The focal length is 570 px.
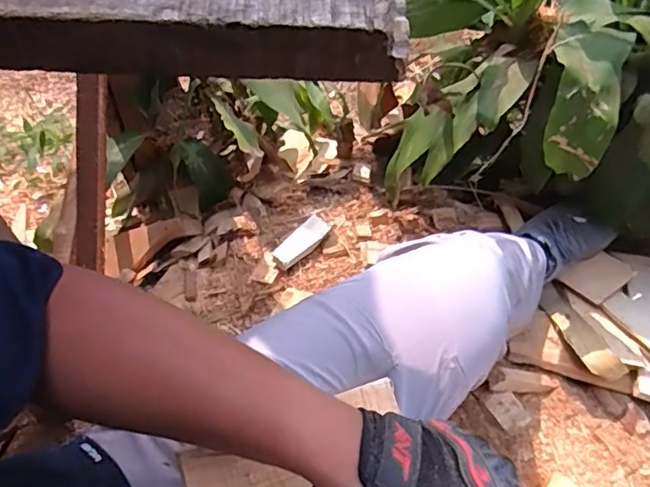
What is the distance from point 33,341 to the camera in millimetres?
325

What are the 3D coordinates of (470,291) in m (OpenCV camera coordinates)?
(0.131, 0.044, 0.522)

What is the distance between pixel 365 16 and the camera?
219 millimetres

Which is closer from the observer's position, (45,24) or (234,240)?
(45,24)

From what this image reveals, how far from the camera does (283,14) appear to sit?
214 mm

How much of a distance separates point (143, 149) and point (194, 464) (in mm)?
855

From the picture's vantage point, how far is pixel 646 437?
86.8 cm

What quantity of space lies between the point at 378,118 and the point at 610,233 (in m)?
0.47

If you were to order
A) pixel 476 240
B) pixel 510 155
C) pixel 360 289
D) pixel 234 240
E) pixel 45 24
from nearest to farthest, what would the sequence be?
pixel 45 24, pixel 360 289, pixel 476 240, pixel 234 240, pixel 510 155

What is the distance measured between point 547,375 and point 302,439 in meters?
0.71

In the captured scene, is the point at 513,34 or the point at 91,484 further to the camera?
the point at 513,34

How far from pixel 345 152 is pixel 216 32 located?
0.91 meters

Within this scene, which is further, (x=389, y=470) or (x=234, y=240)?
(x=234, y=240)

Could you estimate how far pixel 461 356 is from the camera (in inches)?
19.42

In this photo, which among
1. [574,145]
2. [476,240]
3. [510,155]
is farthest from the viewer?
[510,155]

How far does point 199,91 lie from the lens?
100.5cm

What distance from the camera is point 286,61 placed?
0.745 feet

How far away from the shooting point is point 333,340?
478 mm

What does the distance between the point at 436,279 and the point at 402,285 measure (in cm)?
3.3

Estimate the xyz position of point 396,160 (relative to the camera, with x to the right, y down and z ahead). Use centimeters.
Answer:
(12.1, -14.0, 97.4)

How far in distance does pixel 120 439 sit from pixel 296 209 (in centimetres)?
66.5

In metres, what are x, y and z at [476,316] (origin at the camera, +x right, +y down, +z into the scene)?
(0.134, 0.064, 0.510)

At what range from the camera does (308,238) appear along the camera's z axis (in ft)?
3.21
